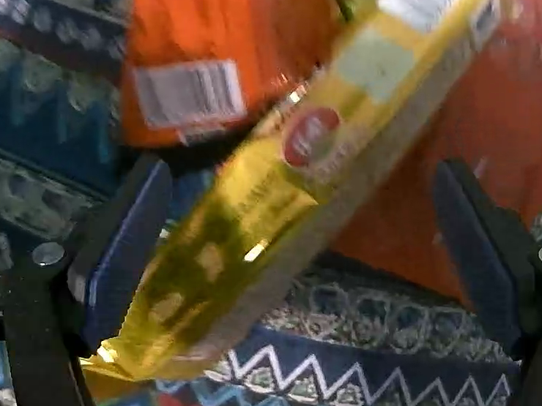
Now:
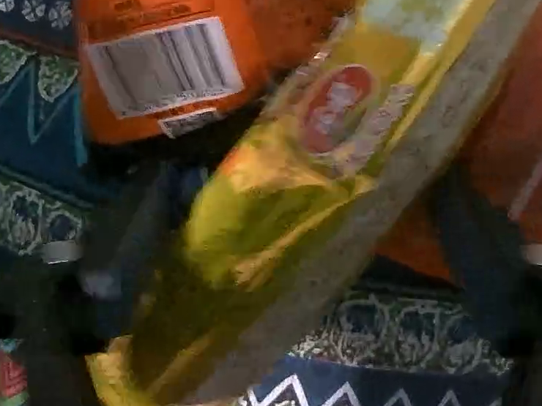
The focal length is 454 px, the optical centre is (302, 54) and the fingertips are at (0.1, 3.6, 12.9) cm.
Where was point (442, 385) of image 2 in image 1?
[390, 362]
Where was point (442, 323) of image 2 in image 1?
[392, 310]
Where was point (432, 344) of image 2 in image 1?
[383, 327]
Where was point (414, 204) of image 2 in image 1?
[370, 207]
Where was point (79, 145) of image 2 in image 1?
[102, 149]
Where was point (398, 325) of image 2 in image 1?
[355, 309]
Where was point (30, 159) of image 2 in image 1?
[58, 158]
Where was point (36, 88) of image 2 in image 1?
[67, 98]
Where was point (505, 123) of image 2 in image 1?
[438, 154]
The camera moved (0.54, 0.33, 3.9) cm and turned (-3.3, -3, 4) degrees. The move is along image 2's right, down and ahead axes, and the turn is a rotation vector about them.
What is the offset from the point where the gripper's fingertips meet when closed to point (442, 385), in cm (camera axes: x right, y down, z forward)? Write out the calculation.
Same point in image 1: (390, 362)
Lens distortion: too large to triangulate
Depth ≈ 11.6 cm
Right of the camera ≈ 4.6 cm
Down from the camera ≈ 11.1 cm
Offset = (right, down, depth) − fingertips = (4.6, 11.1, 11.6) − (0.1, 3.6, 12.9) = (4.5, 7.5, -1.3) cm
Between the fingers? no
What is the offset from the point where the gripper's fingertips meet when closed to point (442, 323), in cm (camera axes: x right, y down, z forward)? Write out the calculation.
Same point in image 1: (392, 310)
Lens distortion: too large to triangulate
Depth ≈ 12.5 cm
Right of the camera ≈ 4.6 cm
Down from the camera ≈ 8.9 cm
Offset = (right, down, depth) − fingertips = (4.6, 8.9, 12.5) − (0.1, 3.6, 12.9) = (4.5, 5.3, -0.4) cm
Between the fingers? no
